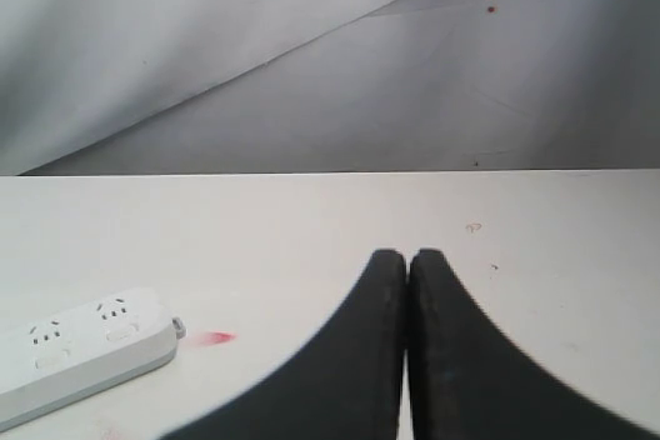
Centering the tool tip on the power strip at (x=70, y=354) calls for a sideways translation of 0.21 m left.
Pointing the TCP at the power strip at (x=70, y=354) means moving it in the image down.
